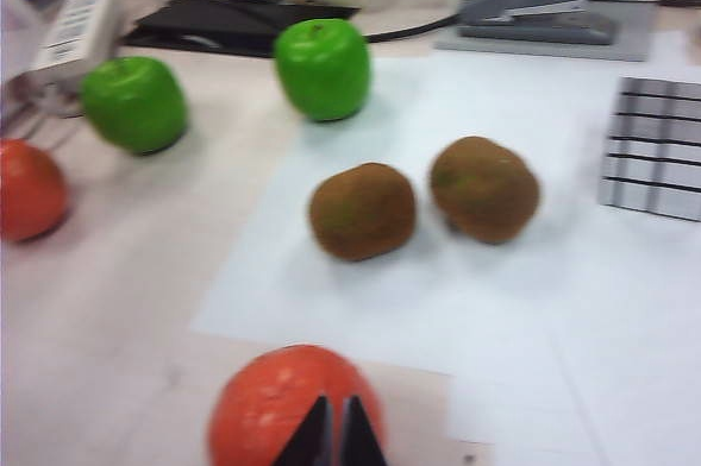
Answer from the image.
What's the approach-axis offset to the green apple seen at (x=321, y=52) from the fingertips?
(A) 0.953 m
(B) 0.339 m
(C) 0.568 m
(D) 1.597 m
(B) 0.339 m
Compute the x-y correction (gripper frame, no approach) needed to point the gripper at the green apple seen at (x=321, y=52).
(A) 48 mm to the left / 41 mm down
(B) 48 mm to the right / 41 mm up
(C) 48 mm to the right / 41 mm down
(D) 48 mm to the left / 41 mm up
(A) 48 mm to the left / 41 mm down
